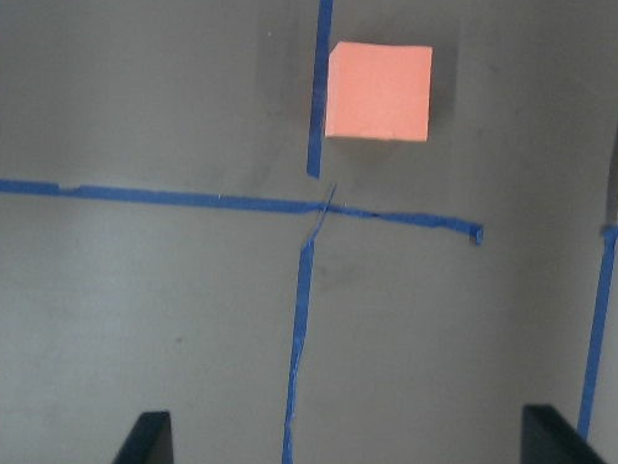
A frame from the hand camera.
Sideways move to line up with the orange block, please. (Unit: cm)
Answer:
Right by 3.7 cm
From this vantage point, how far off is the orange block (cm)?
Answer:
Approximately 37.1 cm
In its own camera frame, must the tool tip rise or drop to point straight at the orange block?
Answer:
Up
